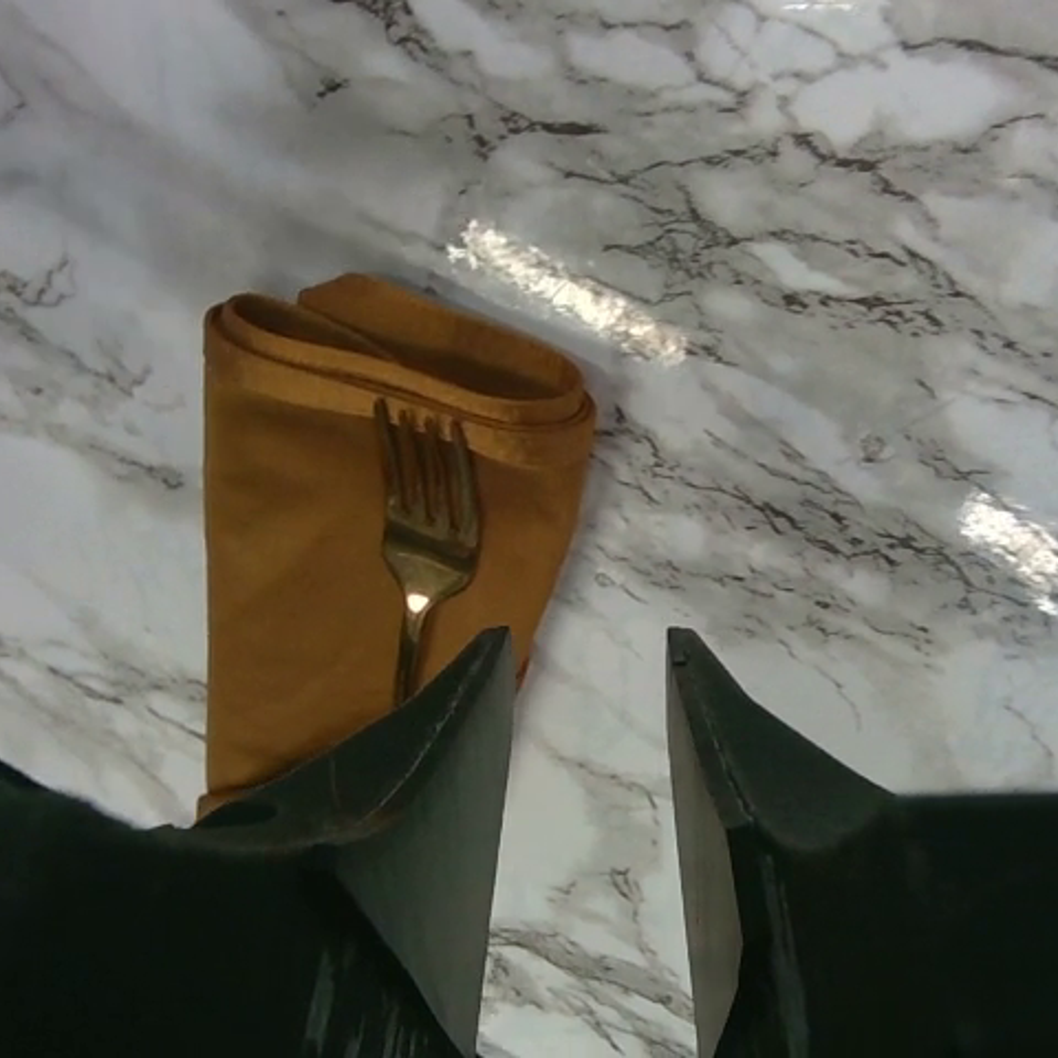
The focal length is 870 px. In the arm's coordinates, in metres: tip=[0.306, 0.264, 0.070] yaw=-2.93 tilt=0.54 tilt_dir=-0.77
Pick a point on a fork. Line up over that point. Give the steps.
Fork: at (433, 505)
Going straight down, the gripper lands at: (670, 525)
Gap right in the image ≈ -0.052 m
Gap up in the image ≈ 0.005 m
Image right, in the arm's axes = (cos(yaw), sin(yaw)) = (cos(-2.93), sin(-2.93)) = (-0.978, -0.210)
Image up, in the arm's axes = (-sin(yaw), cos(yaw)) = (0.210, -0.978)
Move = gap right * image right + gap up * image up = -0.052 * (-0.978, -0.210) + 0.005 * (0.210, -0.978) = (0.052, 0.006) m
New position = tip + move = (0.306, 0.264) + (0.052, 0.006) = (0.358, 0.270) m
Distance to move = sqrt(0.052^2 + 0.006^2) = 0.052 m
Lined up before moving (within 0.02 m)? 0.052 >= 0.02, so no
